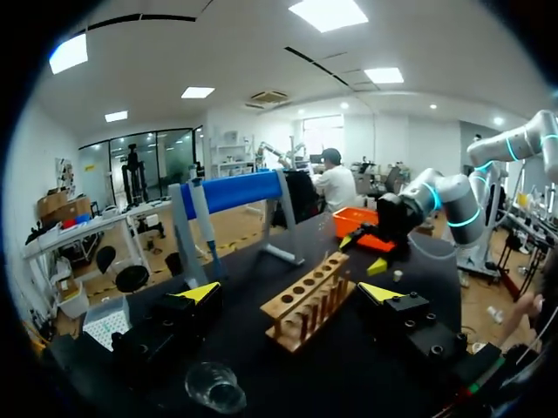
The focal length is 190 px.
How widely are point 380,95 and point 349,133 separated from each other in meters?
2.041

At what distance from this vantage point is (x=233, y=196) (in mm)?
385

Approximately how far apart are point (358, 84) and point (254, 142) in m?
3.299

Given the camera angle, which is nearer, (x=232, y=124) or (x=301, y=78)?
(x=301, y=78)

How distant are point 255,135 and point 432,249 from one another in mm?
5411

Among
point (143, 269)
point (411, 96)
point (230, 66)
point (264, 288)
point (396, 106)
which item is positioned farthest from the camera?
point (396, 106)

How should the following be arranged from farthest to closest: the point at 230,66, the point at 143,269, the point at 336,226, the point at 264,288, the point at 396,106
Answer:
the point at 396,106 → the point at 230,66 → the point at 143,269 → the point at 336,226 → the point at 264,288

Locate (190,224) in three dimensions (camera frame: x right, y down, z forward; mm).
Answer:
(-1745, 109, 2989)

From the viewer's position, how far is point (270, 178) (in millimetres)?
467

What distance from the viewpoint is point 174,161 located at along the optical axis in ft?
15.637

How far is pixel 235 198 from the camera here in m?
0.389

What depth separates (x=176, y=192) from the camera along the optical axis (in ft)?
0.956

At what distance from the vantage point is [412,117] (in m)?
3.576

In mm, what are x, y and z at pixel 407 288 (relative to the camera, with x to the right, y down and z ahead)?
(314, 186, 388)

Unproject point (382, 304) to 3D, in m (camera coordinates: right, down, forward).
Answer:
(0.043, 0.039, 0.070)

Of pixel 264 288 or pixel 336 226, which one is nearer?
pixel 264 288

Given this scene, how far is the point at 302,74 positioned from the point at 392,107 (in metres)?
2.567

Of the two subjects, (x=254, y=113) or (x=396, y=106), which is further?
(x=254, y=113)

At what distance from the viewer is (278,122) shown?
215.24 inches

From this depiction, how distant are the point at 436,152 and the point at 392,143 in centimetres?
129.5

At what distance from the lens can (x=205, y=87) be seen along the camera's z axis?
8.656 ft

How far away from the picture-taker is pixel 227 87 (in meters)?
2.882

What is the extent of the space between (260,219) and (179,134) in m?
4.189
